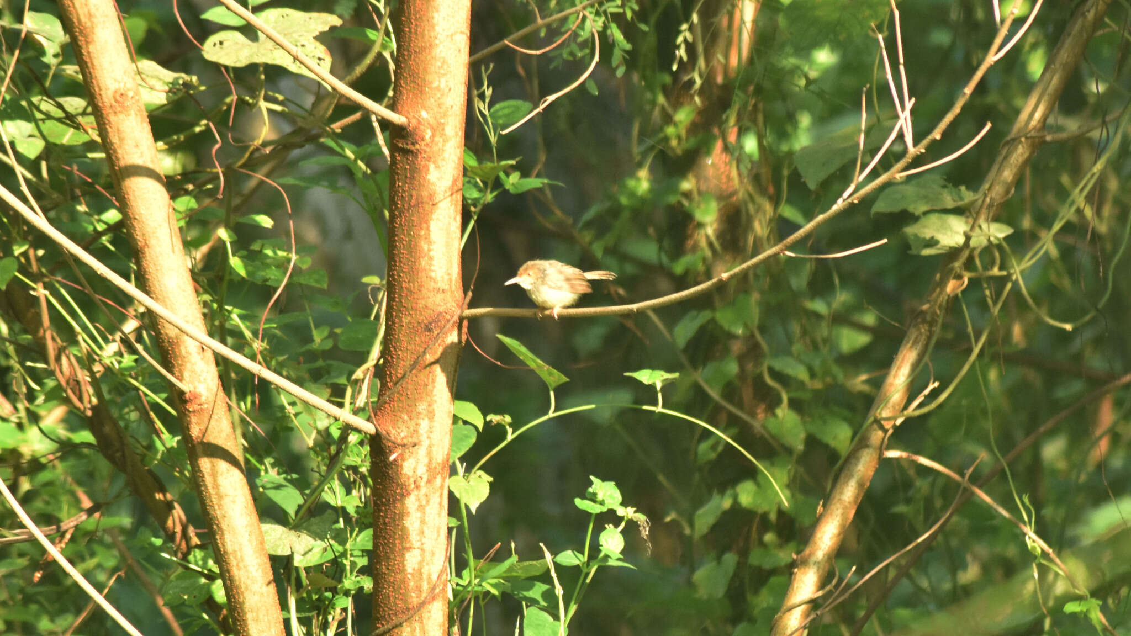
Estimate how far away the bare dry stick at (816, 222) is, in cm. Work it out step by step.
Edge pixels: (465, 316), (1021, 4)
Actual size ≈ 45.5 cm
Size in the image = √((1021 - 465)² + (316 - 4)²) = 638 px
Focal length ≈ 15910 px
Depth = focal length × actual size / size in the image = 15910 × 45.5 / 638 = 1134.6 cm
